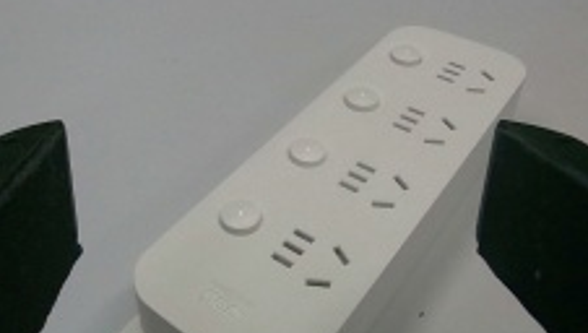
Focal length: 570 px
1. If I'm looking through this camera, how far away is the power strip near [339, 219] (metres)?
0.200 metres
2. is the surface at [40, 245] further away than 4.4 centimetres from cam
yes
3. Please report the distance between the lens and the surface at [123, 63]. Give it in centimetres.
32.4 centimetres
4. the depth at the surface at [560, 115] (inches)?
11.7 inches
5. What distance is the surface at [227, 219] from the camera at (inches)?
7.7 inches
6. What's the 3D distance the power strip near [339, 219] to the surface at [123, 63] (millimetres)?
187 millimetres
